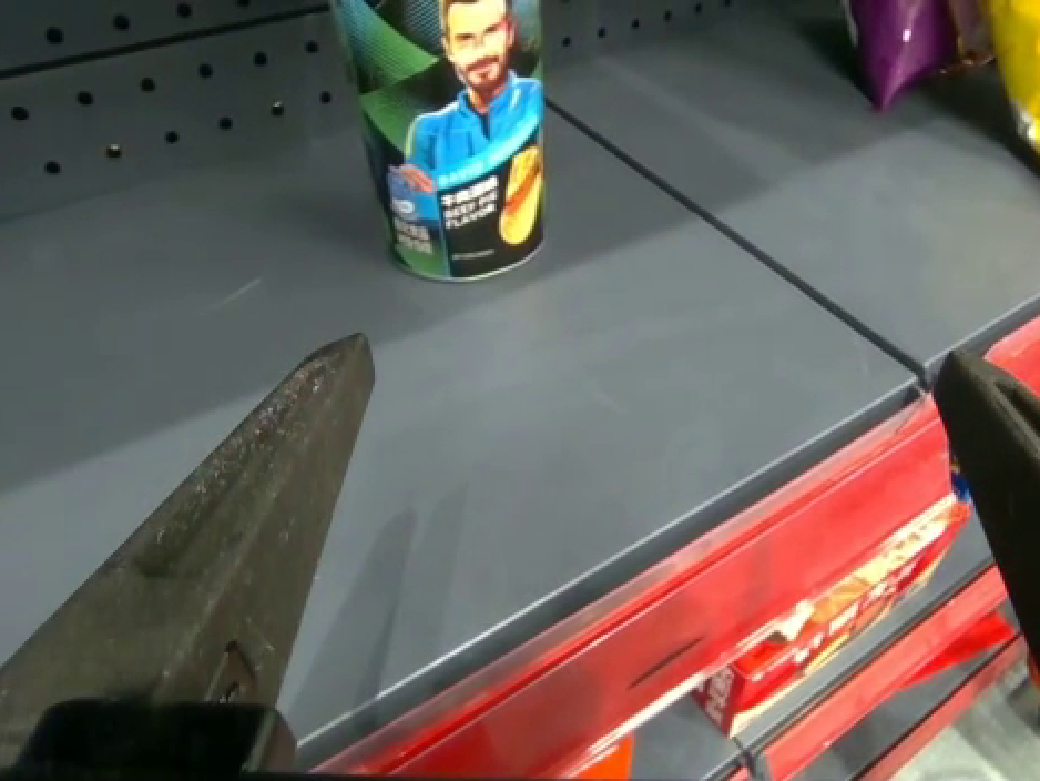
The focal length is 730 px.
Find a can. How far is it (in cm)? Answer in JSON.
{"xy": [446, 54], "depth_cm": 22.2}
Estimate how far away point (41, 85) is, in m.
0.290
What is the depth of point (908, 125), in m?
0.360
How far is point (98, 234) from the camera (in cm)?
29.8
